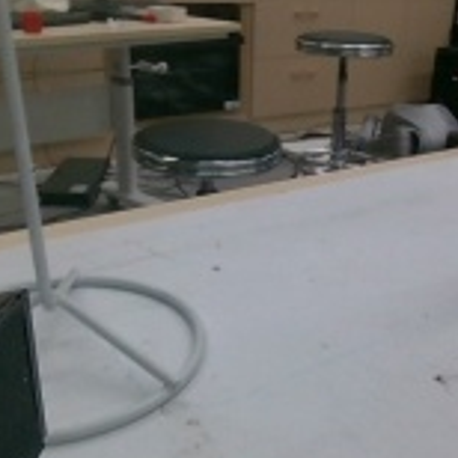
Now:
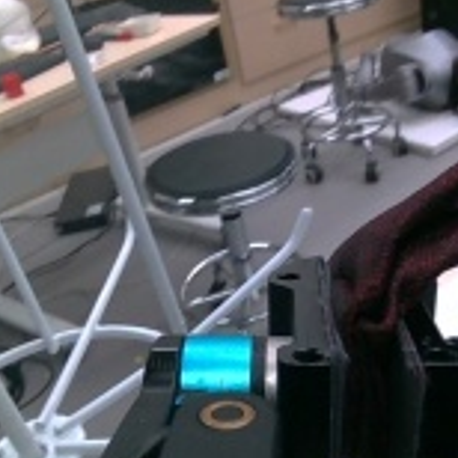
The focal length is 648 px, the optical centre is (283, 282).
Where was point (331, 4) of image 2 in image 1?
[346, 46]
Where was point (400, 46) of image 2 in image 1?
[402, 111]
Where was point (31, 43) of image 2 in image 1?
[60, 4]
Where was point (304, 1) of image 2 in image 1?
[322, 39]
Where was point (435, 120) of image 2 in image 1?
hidden
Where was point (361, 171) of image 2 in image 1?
hidden
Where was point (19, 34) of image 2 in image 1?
out of view
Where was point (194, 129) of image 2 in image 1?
hidden
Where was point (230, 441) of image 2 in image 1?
on the gripper
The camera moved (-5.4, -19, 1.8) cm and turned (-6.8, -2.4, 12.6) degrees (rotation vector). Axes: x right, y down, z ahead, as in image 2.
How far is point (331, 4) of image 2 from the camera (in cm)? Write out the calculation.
Match in image 1: (346, 46)
Lens distortion: small
Without the rotation = (346, 46) rotated by (6.8, 2.4, -12.6) degrees = (313, -58)
Parallax in y = -58 - 4 = -62 px
Pixels from centre = -58 - 282 = -340 px
Depth = (focal length * move down - pixels from centre * move ahead) / parallax = (648 * (-19) - (-340) * 1.8) / (-62) = (-12312 - (-612)) / (-62) = -11700 / (-62) = 188.7 cm
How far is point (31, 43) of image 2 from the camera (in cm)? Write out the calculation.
Match in image 1: (60, 4)
Lens distortion: small
Without the rotation = (60, 4) rotated by (6.8, 2.4, -12.6) degrees = (13, -30)
Parallax in y = -30 - 43 = -73 px
Pixels from centre = -30 - 282 = -312 px
Depth = (focal length * move down - pixels from centre * move ahead) / parallax = (648 * (-19) - (-312) * 1.8) / (-73) = (-12312 - (-561.6)) / (-73) = -11750.4 / (-73) = 161.0 cm
